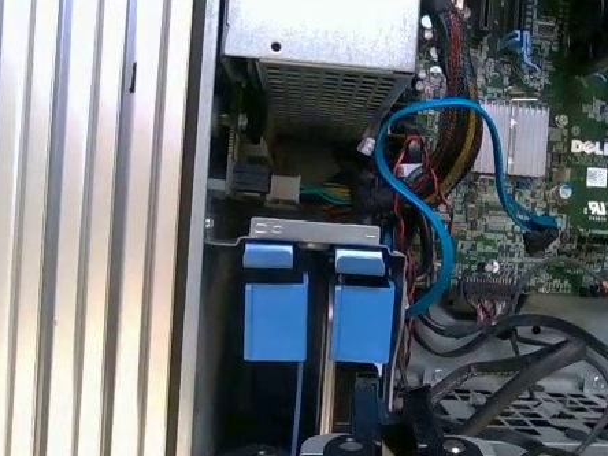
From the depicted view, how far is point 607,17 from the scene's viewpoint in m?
0.262

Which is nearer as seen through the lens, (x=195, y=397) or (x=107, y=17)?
(x=195, y=397)

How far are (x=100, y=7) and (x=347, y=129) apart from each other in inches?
7.01

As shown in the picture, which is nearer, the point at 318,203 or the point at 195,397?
the point at 195,397

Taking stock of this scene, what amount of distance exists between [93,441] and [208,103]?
0.832 ft

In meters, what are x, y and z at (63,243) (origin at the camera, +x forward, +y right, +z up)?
(0.334, -0.143, -0.009)

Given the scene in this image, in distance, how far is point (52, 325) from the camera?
333mm

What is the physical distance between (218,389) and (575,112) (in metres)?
0.260

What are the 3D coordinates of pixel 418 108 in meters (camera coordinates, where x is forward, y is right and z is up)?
(0.213, 0.045, 0.047)

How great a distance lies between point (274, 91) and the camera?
0.211 metres

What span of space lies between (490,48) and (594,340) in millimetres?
192

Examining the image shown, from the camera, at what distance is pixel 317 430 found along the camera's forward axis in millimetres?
196

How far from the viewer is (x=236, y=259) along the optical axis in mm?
191

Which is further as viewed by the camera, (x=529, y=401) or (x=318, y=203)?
(x=529, y=401)

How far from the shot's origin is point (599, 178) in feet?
1.049

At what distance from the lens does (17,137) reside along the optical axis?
0.332 metres

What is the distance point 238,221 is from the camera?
7.89 inches
